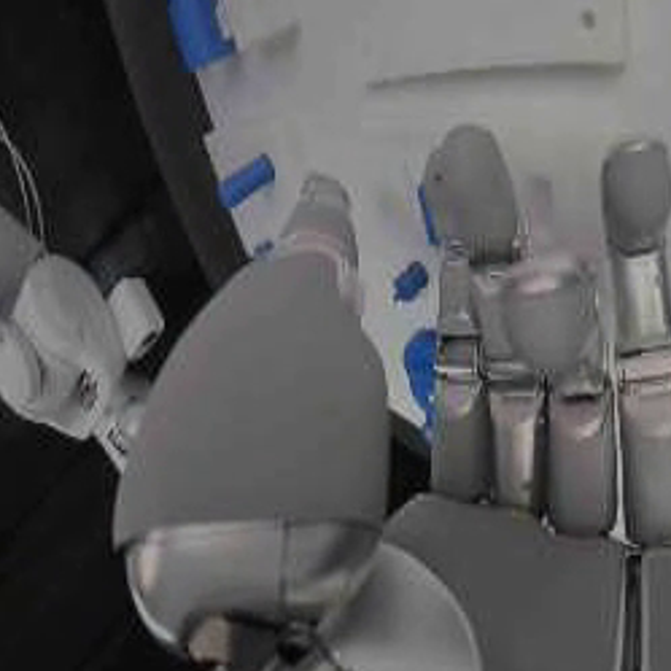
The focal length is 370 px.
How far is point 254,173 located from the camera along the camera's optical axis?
22.1 centimetres

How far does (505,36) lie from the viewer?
9.1 centimetres

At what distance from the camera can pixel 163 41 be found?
312 mm

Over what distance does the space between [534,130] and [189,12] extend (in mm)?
206

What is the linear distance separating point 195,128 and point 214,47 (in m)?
0.16

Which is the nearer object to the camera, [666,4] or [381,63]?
[666,4]

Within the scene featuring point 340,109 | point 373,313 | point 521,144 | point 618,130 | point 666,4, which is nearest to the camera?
point 666,4

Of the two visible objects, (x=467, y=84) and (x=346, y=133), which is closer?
(x=467, y=84)

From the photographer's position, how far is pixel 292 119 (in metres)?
0.20

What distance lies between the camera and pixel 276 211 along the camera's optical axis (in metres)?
0.26

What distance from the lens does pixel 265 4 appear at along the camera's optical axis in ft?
0.50

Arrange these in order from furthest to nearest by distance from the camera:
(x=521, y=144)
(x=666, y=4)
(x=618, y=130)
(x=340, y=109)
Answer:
(x=340, y=109) → (x=521, y=144) → (x=618, y=130) → (x=666, y=4)

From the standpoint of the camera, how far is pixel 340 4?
13.6 cm

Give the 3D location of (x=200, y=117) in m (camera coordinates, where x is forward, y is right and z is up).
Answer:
(0.321, -0.135, 0.158)

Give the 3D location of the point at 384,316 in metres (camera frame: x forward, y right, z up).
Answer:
(0.247, 0.032, 0.010)

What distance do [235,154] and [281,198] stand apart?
0.06m

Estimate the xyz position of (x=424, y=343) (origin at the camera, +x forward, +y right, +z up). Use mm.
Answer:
(211, 51, -4)

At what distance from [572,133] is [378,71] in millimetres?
81

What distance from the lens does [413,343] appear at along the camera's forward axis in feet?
0.72

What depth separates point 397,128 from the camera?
150 mm

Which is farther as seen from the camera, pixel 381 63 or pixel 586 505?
pixel 381 63

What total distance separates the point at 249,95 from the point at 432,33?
159 millimetres

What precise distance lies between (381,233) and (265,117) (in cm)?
9.5
